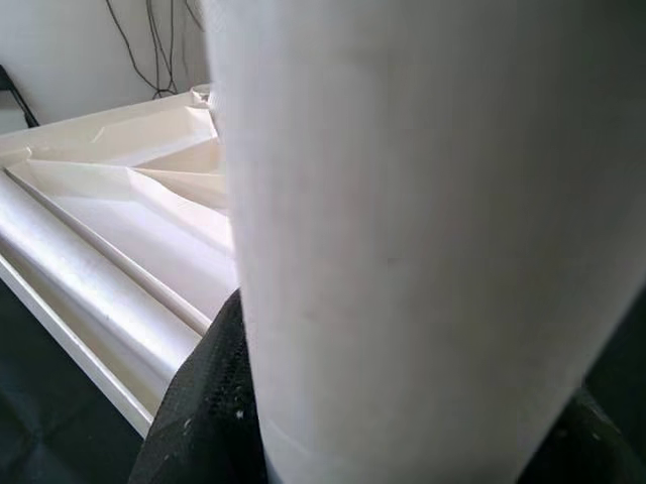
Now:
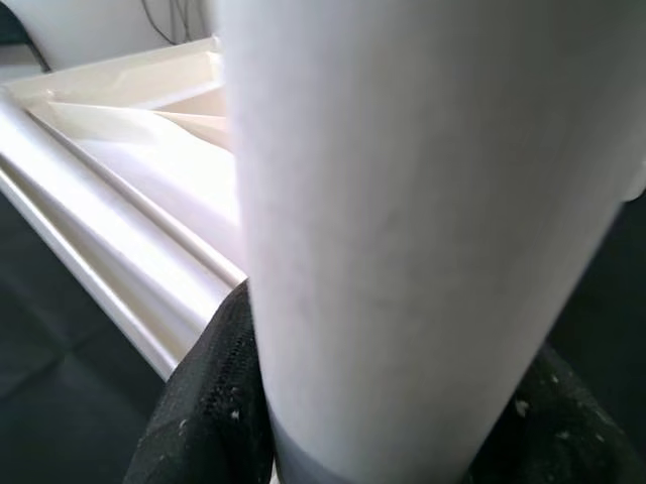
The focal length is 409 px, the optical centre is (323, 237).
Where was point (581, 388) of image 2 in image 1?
on the gripper
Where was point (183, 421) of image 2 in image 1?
on the gripper
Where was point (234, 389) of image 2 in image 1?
on the gripper
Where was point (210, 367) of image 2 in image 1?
on the gripper
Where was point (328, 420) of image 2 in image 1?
out of view
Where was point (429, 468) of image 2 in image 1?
out of view
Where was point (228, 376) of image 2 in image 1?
on the gripper
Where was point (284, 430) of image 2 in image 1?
out of view
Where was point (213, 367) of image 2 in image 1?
on the gripper
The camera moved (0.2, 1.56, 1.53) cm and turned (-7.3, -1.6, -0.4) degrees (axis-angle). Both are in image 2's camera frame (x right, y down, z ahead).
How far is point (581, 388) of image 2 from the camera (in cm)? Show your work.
In image 1: it moves with the camera, so can't triangulate
Depth ≈ 6.2 cm
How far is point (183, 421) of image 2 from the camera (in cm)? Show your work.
In image 1: it moves with the camera, so can't triangulate
Depth ≈ 5.6 cm
